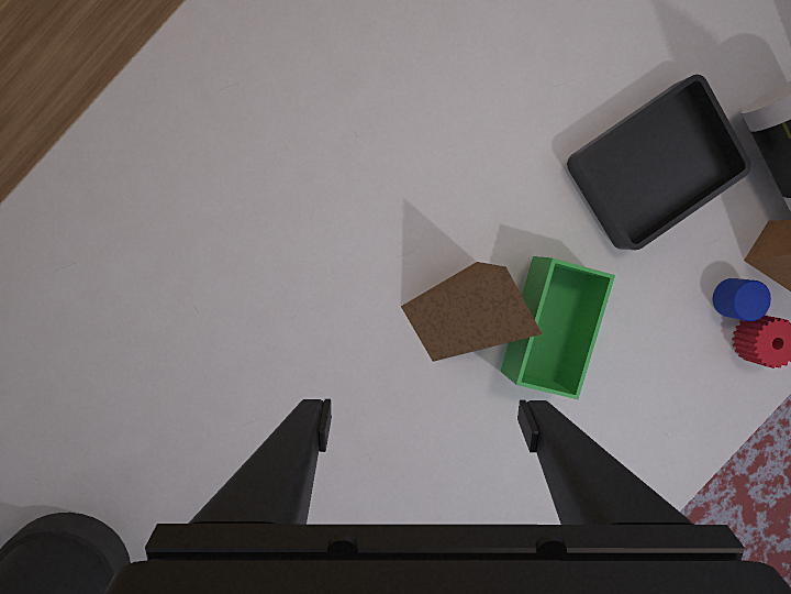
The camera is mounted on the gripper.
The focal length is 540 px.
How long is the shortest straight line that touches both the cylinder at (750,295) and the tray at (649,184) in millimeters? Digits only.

65

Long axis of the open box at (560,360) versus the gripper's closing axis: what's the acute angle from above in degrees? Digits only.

76

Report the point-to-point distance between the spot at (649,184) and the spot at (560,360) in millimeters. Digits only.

147

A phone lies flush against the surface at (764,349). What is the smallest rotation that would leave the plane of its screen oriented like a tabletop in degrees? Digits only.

1

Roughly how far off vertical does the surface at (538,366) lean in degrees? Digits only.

90

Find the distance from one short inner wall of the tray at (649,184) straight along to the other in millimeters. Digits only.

101

